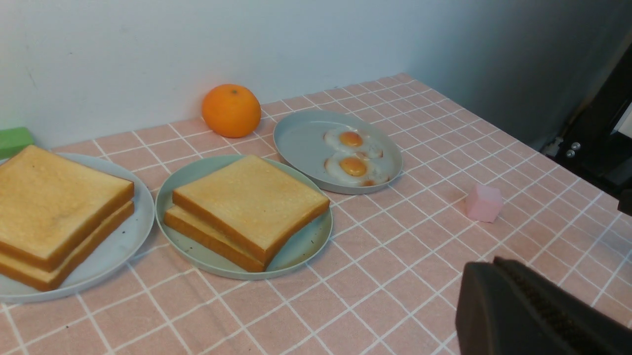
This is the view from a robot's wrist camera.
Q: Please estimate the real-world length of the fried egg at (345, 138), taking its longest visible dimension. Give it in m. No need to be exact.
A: Roughly 0.10 m at its longest.
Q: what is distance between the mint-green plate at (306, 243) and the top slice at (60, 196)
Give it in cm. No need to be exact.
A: About 26 cm.
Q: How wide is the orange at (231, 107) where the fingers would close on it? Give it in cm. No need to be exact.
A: Close to 8 cm.
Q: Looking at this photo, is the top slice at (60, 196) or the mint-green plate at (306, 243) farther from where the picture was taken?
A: the mint-green plate
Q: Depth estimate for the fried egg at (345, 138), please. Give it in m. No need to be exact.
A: Maybe 0.74 m.
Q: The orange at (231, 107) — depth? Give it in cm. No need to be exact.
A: 63 cm from the camera.
